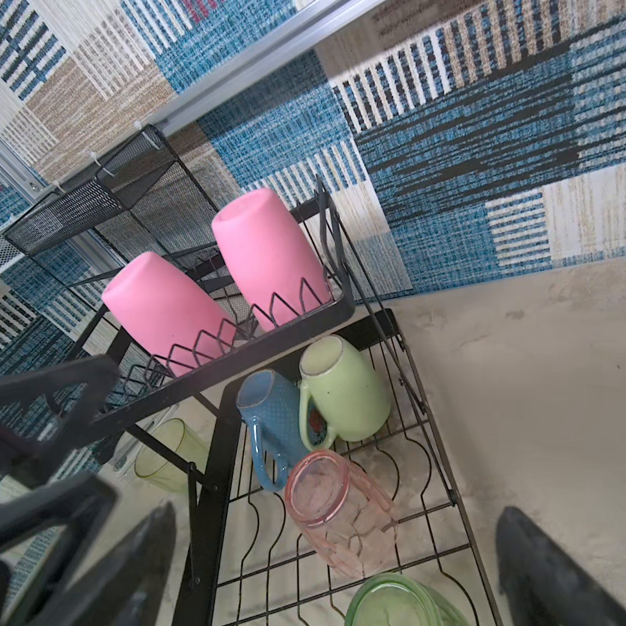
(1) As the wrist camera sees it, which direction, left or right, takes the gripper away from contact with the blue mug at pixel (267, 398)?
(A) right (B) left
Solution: A
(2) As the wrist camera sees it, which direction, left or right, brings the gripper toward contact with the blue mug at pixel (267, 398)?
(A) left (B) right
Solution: A
